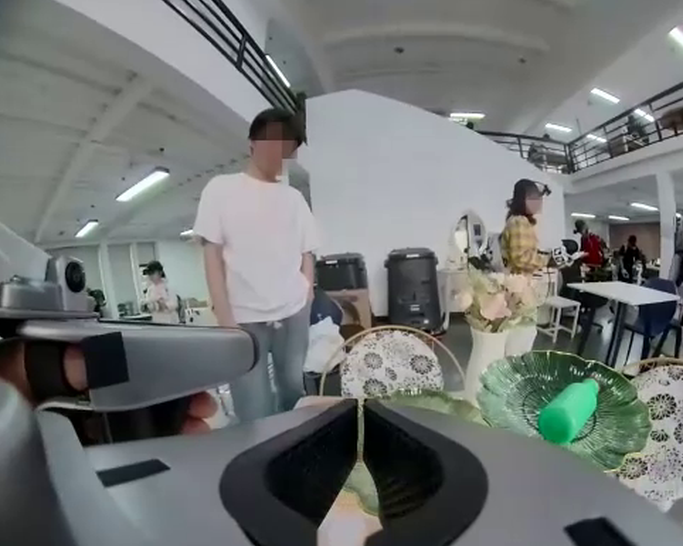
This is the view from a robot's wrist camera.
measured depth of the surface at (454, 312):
2.821 meters.
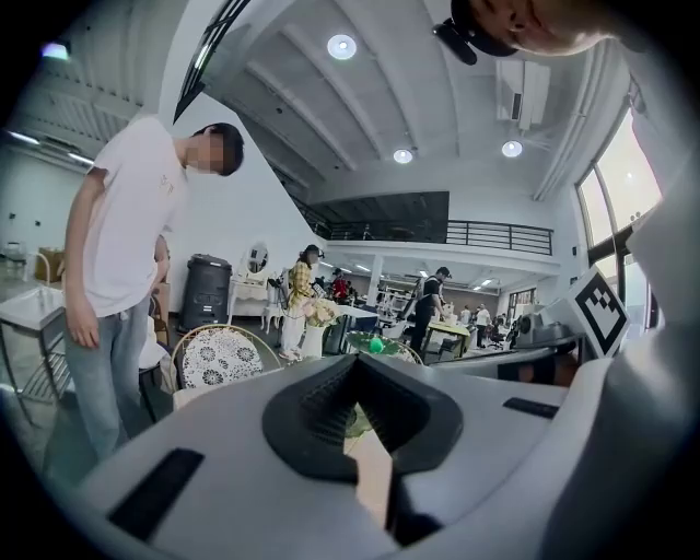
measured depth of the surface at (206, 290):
1.638 meters.
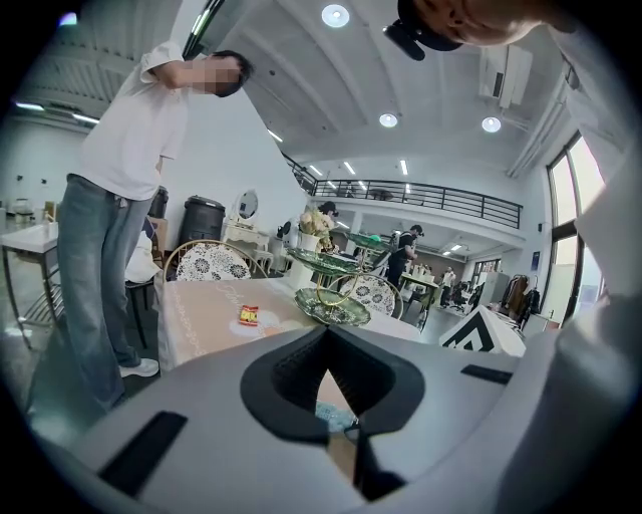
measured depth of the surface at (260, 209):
3.126 meters.
